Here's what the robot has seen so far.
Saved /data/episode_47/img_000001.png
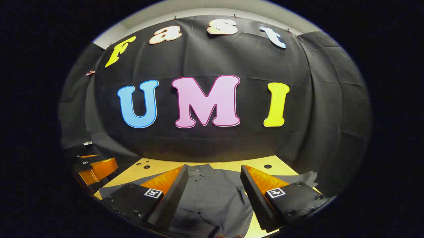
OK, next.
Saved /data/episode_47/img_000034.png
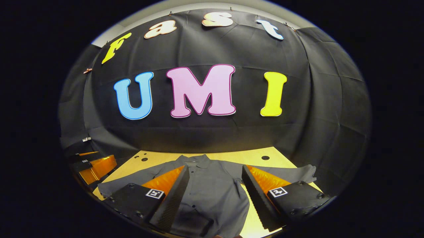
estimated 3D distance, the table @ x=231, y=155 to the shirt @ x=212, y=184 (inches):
12.9
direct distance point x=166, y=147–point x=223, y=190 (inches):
20.8
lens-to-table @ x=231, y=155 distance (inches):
28.2
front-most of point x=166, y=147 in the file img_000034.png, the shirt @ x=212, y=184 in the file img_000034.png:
shirt @ x=212, y=184 in the file img_000034.png
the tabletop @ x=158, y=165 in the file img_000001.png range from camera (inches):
25.2
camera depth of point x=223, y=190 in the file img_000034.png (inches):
15.2
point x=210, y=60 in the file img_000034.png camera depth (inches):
19.4
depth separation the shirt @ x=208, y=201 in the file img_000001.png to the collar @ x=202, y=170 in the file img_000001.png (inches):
11.6
